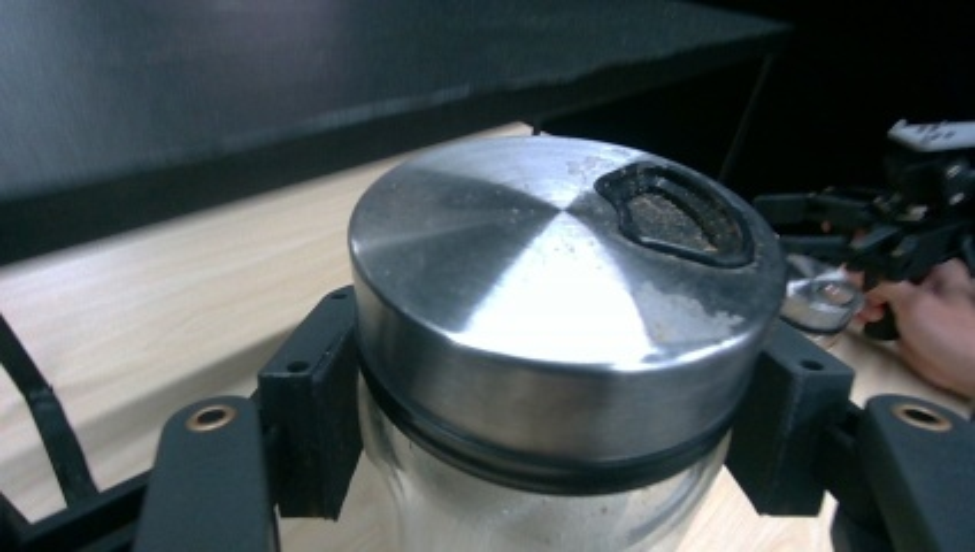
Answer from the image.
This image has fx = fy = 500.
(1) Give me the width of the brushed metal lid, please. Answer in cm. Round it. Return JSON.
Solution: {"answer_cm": 6}
